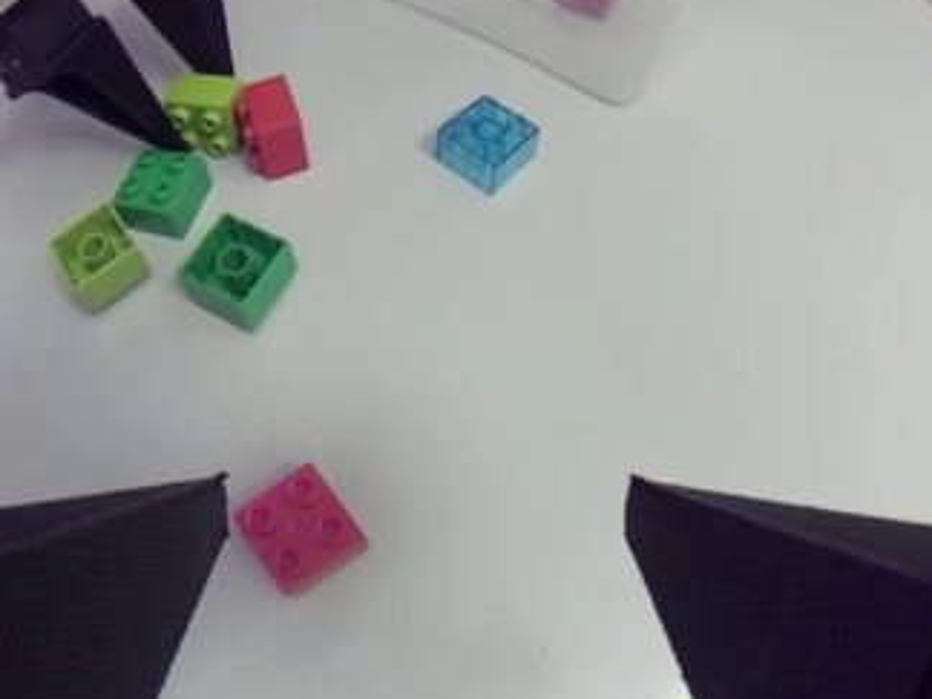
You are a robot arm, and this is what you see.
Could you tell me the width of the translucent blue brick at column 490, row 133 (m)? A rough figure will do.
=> Looks like 0.04 m.
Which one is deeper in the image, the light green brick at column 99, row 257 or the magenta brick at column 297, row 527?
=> I'd go with the light green brick.
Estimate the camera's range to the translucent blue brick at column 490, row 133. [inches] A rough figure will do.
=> Close to 10 in.
